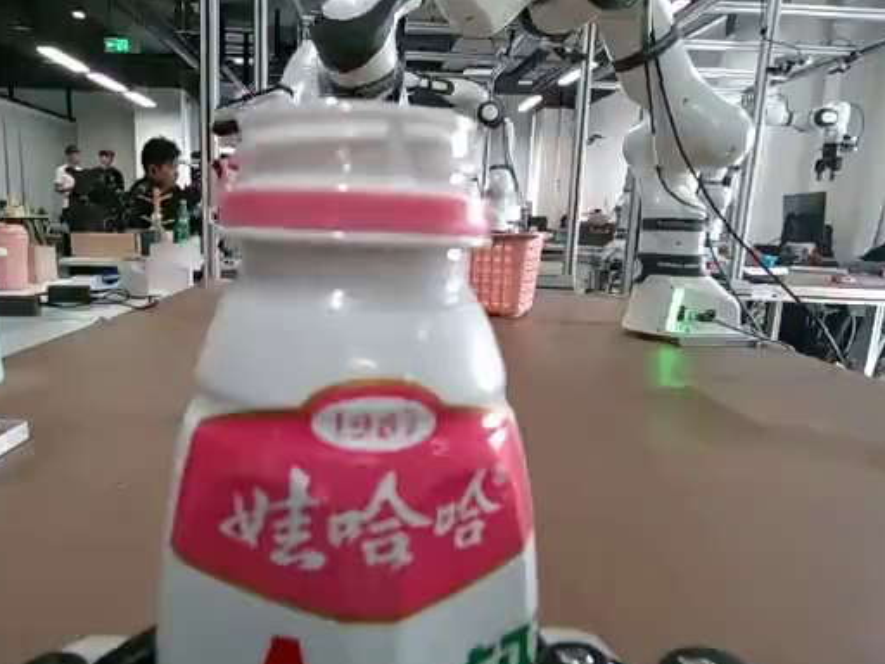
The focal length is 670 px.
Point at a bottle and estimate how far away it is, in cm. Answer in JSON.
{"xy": [350, 604], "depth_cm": 8.3}
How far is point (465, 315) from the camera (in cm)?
9.4
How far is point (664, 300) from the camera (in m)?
1.166
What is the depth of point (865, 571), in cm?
38.7
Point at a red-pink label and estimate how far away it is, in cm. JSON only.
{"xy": [362, 504], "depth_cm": 8.3}
